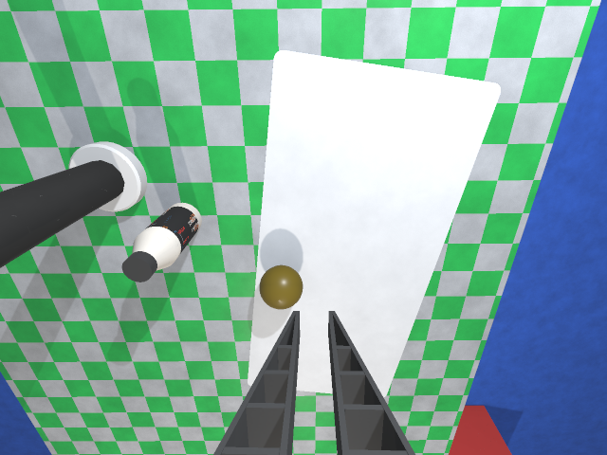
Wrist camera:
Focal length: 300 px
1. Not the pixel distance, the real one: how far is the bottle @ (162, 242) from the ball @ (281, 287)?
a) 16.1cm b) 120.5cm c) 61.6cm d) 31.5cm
a
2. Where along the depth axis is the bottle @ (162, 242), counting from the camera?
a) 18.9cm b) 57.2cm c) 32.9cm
c
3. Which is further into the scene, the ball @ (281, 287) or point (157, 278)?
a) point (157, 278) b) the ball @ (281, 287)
a
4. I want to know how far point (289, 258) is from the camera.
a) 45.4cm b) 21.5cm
a
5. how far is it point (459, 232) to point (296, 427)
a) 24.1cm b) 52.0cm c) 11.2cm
b
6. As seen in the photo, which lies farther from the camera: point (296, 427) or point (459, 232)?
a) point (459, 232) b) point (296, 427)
b
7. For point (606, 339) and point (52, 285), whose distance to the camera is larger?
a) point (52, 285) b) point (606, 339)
b
